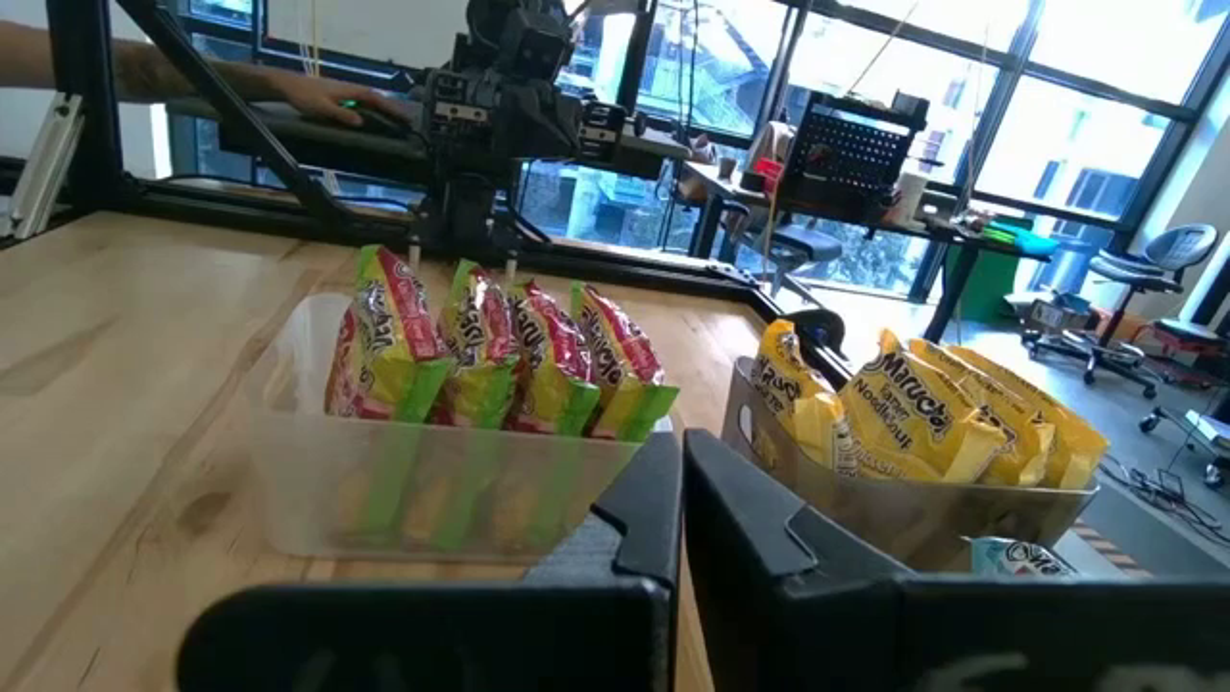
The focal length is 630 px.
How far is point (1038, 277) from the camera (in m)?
4.524
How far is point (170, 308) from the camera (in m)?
0.474
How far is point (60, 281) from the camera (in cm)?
47.3
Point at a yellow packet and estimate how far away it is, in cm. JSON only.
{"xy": [929, 439], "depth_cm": 33.9}
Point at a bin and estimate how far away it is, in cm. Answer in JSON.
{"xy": [398, 491], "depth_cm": 28.5}
